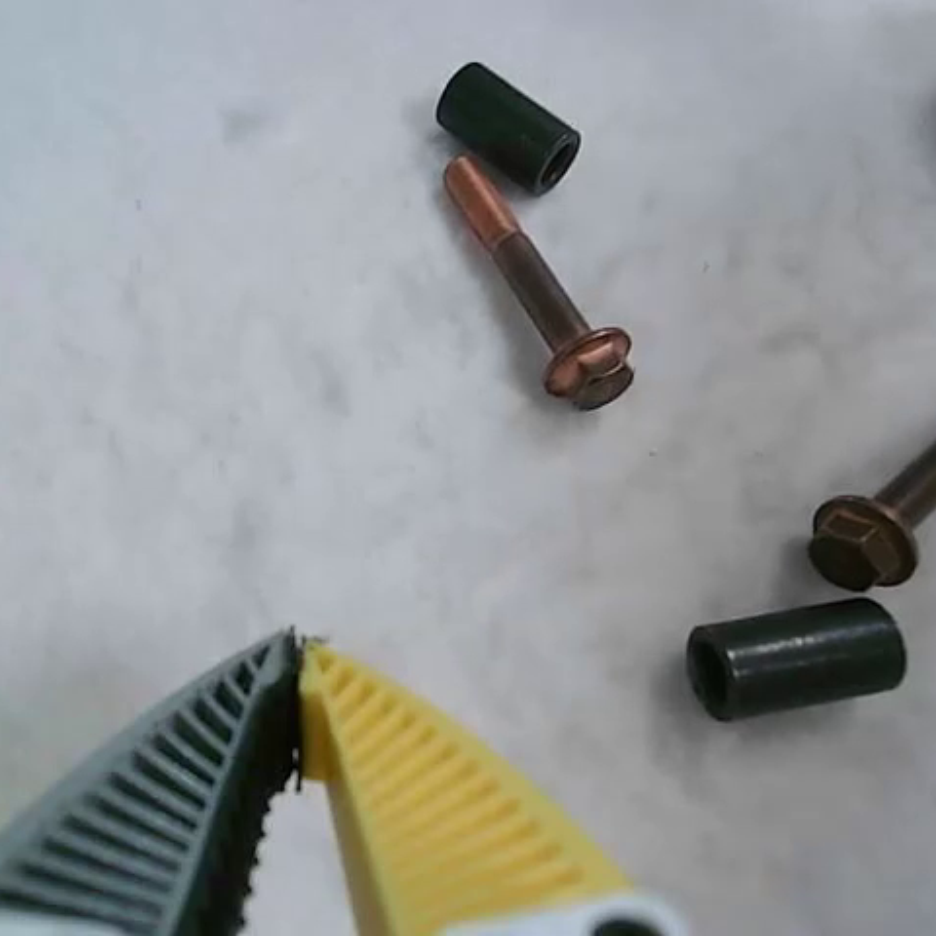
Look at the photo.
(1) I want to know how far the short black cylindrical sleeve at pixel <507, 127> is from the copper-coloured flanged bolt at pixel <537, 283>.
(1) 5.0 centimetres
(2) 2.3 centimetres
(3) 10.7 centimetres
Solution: (1)
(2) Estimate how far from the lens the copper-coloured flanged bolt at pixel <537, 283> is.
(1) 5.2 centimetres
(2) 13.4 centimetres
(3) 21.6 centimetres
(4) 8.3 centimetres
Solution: (3)
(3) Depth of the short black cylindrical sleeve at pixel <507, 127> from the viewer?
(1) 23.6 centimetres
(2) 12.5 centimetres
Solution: (1)
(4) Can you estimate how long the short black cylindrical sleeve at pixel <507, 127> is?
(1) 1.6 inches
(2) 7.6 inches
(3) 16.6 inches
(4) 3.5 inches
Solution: (1)
